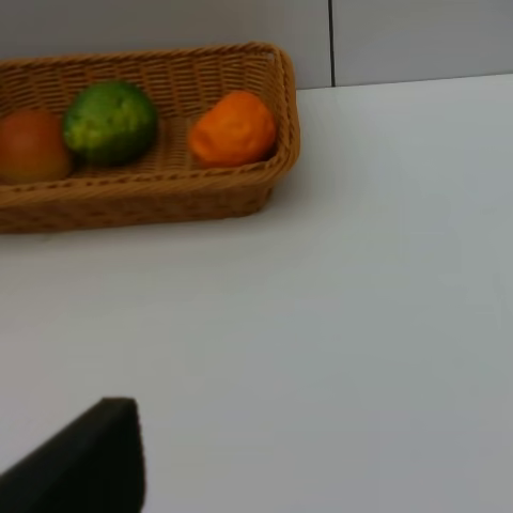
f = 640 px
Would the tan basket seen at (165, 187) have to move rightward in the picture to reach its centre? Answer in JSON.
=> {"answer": "yes"}
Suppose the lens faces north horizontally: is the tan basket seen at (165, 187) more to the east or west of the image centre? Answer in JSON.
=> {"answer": "west"}
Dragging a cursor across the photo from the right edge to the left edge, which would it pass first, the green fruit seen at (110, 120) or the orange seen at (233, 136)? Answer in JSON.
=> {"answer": "the orange"}
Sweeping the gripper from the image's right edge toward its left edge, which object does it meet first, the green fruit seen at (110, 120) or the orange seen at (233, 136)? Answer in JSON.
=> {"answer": "the orange"}
